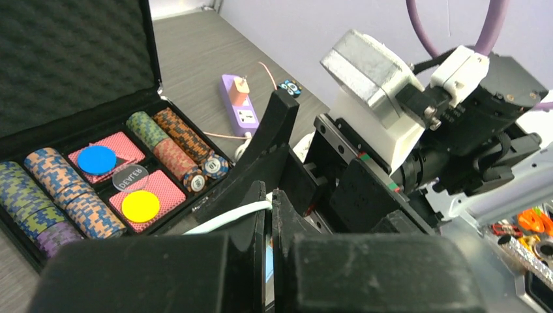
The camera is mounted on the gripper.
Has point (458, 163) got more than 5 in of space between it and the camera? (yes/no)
Yes.
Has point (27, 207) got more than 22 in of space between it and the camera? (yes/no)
No.
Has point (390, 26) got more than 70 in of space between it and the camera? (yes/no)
No.
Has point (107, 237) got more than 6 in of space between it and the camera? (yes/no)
Yes.
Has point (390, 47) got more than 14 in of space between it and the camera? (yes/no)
Yes.
